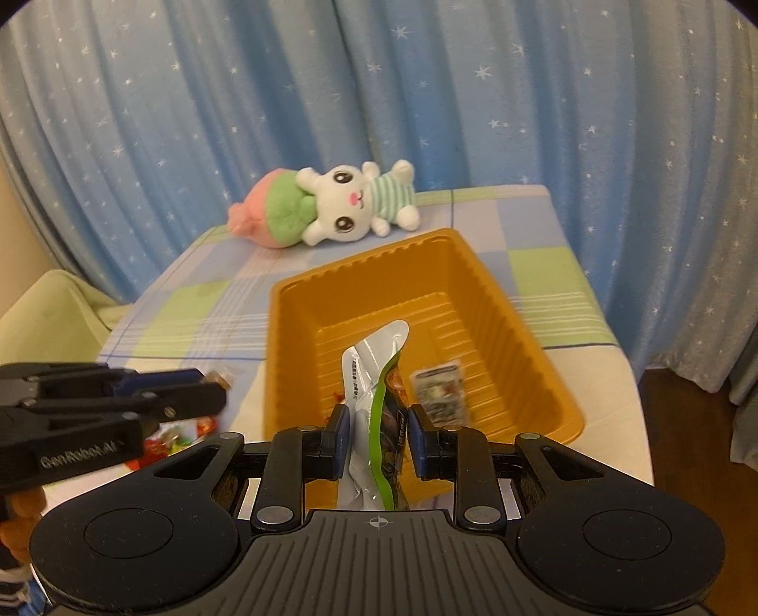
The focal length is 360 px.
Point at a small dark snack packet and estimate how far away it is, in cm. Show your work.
Position in the image: (441, 394)
Edge pixels: (416, 400), (464, 392)
Span in the image = √((464 - 416)² + (400 - 392)²) = 49 px
Physical span ≈ 4.0 cm
Depth = focal length × physical span / span in the image = 360 × 4.0 / 49 = 29.4 cm
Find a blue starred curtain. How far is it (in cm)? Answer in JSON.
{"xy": [190, 119], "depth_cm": 65.5}
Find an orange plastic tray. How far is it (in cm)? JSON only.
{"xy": [531, 341], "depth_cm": 24.2}
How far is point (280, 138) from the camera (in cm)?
72.2
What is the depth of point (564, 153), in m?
0.608
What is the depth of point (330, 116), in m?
0.582
